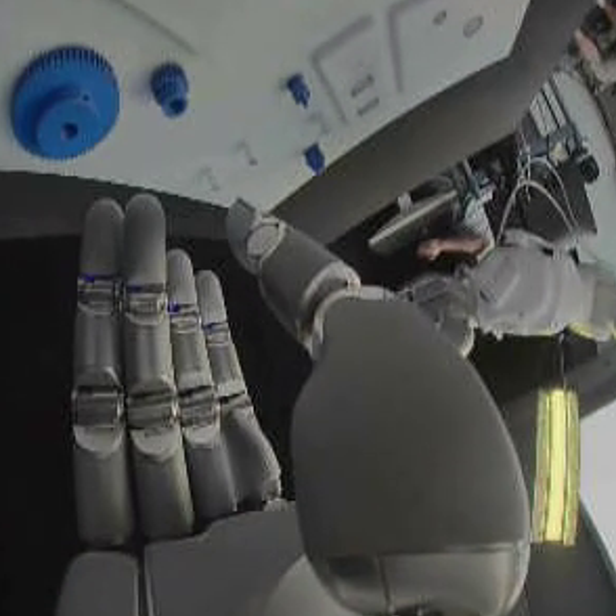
Please report the distance between the lens and the point at x=254, y=66. Measure in meters. Reply in plain English.
It's about 0.170 metres away.
How much farther from the viewer is the point at x=327, y=149 than the point at x=271, y=122 (meters)? Reply in plain English.
Roughly 0.092 metres.
Report the depth value at the gear seen at x=66, y=101. Measure in meters. Reply in plain English.
It's 0.092 metres away.
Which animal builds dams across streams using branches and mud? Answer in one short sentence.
Beavers build dams from branches and mud.
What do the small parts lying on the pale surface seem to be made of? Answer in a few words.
Probably plastic
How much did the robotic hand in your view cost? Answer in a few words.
Can't tell from the photo
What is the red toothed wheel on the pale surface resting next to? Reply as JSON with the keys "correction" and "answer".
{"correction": "The toothed wheel is blue, not red.", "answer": "It is next to a smaller blue toothed piece."}
distance from camera to the point at x=149, y=168 (meters)? Reply in plain English.
I'd estimate 0.202 metres.
